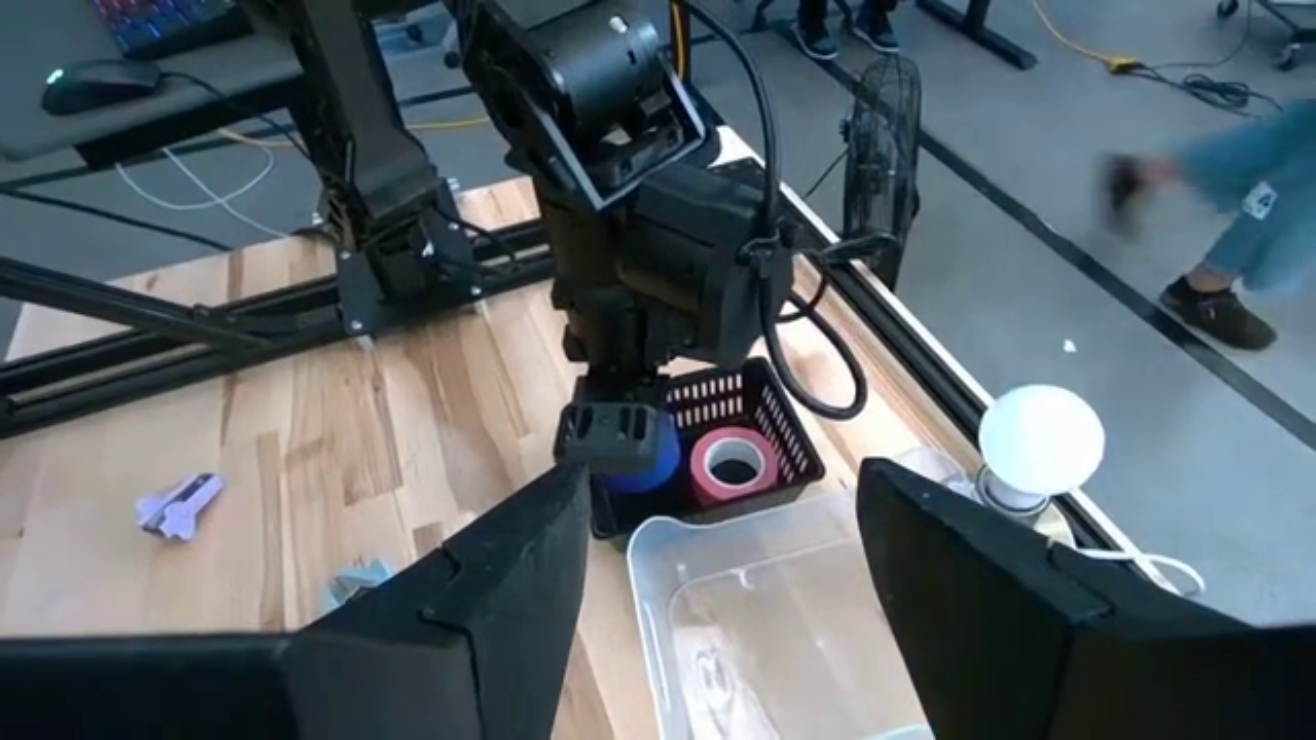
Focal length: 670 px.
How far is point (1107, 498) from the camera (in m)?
1.401
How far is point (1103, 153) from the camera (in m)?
2.260
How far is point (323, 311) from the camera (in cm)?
60.6
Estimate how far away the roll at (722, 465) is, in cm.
47.7
